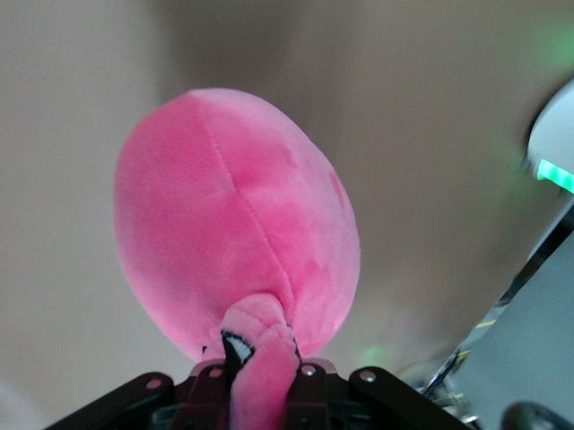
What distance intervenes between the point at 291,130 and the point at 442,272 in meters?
0.687

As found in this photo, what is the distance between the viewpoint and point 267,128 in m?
0.160

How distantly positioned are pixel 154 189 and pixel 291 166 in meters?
0.061

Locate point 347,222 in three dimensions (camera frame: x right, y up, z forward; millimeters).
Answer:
(28, -3, 169)

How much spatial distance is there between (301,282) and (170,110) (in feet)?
0.329

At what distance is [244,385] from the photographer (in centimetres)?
10.5

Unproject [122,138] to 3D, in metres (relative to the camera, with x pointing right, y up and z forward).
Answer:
(-0.178, 0.083, 0.368)

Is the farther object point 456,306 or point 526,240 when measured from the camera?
point 456,306

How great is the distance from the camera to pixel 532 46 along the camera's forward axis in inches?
17.24

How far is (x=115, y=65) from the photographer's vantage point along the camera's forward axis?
12.68 inches

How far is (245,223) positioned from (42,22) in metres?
0.291

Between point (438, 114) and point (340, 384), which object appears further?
point (438, 114)

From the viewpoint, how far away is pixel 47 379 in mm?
600

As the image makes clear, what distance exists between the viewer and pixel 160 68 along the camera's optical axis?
33.5 cm

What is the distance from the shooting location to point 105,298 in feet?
1.685

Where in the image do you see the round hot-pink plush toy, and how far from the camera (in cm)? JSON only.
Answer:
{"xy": [238, 225], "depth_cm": 13.9}

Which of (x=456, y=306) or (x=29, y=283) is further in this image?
(x=456, y=306)

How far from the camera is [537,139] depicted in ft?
1.692
